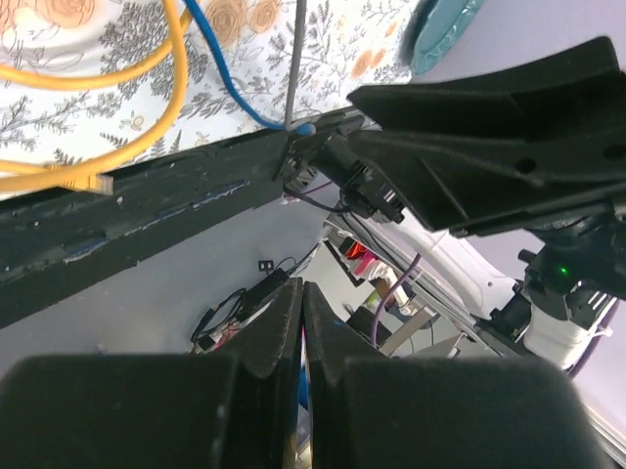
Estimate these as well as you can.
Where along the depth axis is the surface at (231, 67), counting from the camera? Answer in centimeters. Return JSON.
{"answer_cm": 30.0}
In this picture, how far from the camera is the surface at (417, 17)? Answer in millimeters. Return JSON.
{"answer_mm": 509}
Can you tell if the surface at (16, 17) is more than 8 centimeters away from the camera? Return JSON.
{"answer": true}
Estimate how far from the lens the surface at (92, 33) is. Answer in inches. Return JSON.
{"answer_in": 7.8}
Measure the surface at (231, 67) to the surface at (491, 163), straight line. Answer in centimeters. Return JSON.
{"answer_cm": 21.5}
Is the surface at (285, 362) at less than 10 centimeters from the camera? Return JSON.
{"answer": true}
